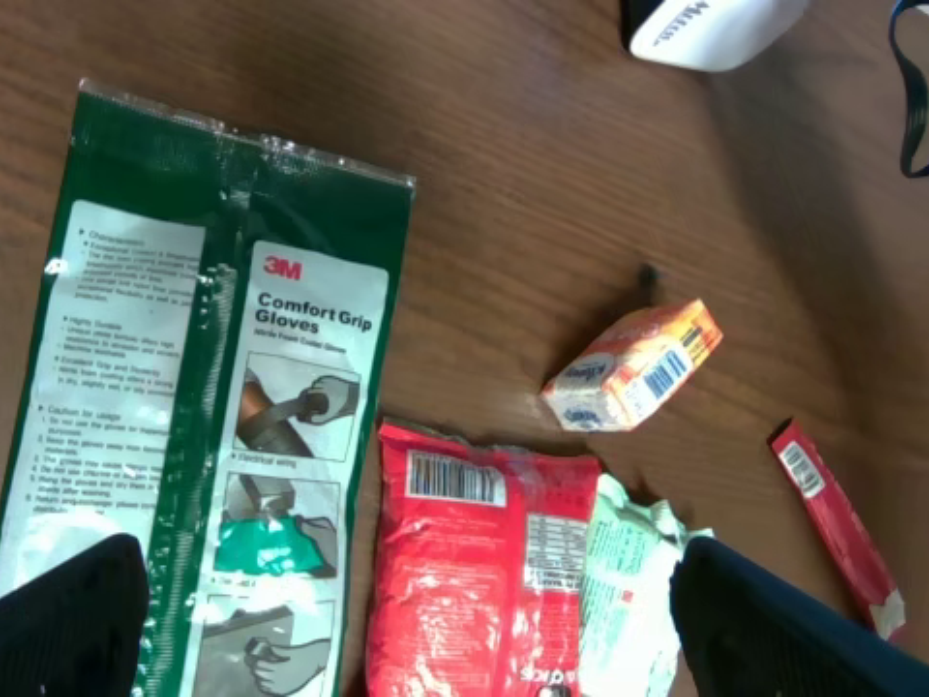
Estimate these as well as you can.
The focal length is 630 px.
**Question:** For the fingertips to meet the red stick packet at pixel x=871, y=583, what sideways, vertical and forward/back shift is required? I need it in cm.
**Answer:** right by 28.3 cm, down by 22.0 cm and forward by 20.6 cm

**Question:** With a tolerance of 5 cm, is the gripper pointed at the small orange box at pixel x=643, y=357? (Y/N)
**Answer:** N

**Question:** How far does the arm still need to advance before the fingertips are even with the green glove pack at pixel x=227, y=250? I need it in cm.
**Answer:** approx. 17.5 cm

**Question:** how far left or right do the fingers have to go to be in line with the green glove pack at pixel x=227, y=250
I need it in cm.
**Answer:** left by 7.1 cm

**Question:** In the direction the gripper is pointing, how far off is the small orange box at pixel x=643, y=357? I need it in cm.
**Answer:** approx. 18.0 cm

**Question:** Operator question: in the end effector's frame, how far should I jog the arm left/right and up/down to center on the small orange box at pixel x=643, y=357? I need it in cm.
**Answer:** right by 10.7 cm and down by 5.4 cm

